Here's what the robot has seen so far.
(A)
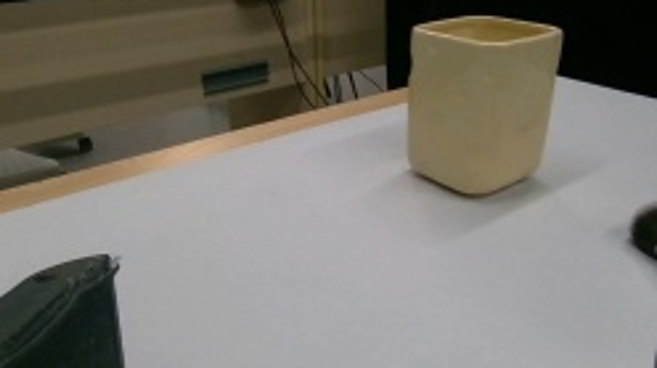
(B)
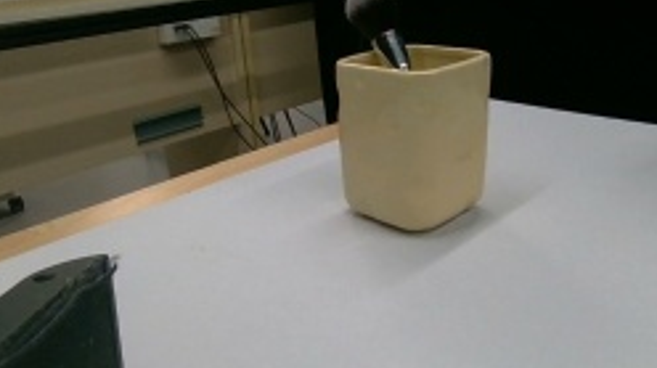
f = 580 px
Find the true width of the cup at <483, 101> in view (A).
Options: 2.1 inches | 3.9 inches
3.9 inches
